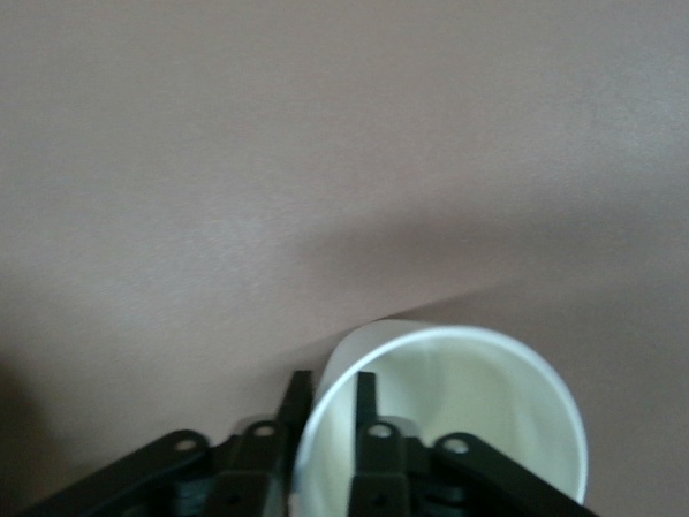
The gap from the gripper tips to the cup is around 0.054 m.
